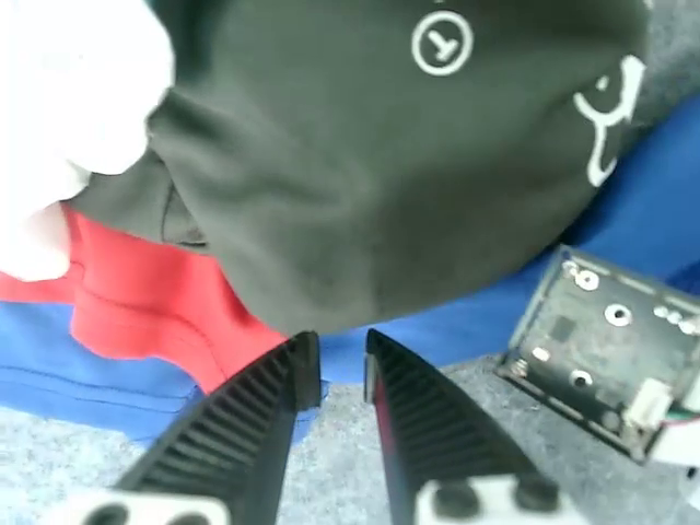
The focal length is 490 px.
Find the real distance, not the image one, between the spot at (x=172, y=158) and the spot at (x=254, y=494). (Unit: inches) 3.5 in
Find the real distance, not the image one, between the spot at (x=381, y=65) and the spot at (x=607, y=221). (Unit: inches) 4.0 in
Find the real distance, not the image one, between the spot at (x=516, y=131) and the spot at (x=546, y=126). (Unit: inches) 0.3 in
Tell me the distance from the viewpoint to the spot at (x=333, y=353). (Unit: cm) 19.9 cm
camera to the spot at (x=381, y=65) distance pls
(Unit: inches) 4.6 in
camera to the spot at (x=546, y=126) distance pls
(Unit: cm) 12.6 cm
